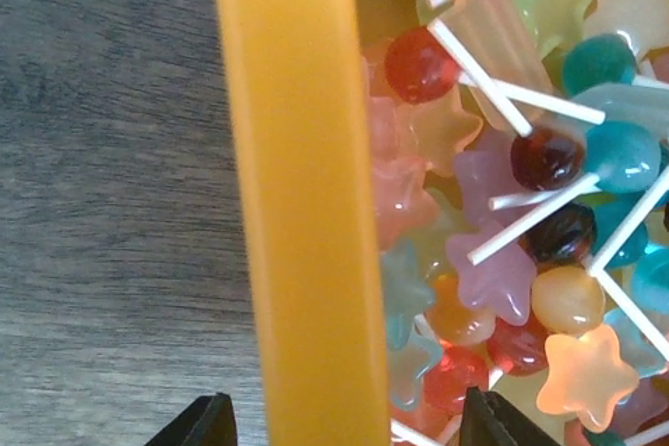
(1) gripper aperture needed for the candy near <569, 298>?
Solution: 1.4 centimetres.
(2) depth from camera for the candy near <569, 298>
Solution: 11.0 centimetres.
